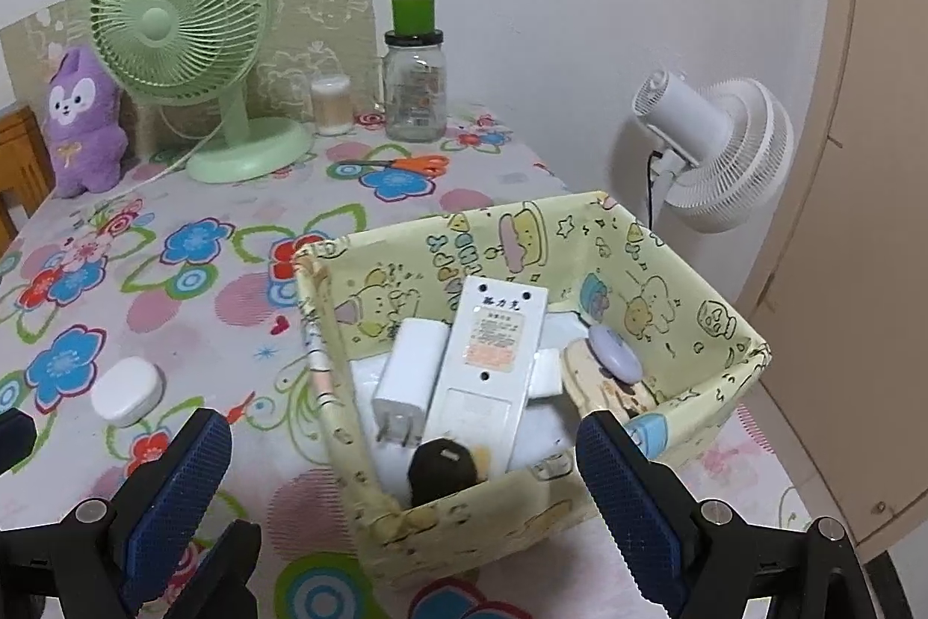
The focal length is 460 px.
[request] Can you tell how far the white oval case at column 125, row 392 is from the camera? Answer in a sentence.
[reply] The white oval case at column 125, row 392 has a depth from the camera of 26.3 cm.
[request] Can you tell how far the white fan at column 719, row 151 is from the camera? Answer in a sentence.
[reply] The white fan at column 719, row 151 has a depth from the camera of 57.5 cm.
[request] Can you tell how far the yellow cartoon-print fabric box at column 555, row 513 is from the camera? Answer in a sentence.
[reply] The yellow cartoon-print fabric box at column 555, row 513 has a depth from the camera of 14.0 cm.
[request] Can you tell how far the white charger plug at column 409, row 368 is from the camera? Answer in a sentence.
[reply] The white charger plug at column 409, row 368 has a depth from the camera of 22.8 cm.
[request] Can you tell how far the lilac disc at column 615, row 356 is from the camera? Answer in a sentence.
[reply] The lilac disc at column 615, row 356 has a depth from the camera of 23.5 cm.
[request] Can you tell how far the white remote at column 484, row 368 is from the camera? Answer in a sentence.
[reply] The white remote at column 484, row 368 has a depth from the camera of 21.6 cm.
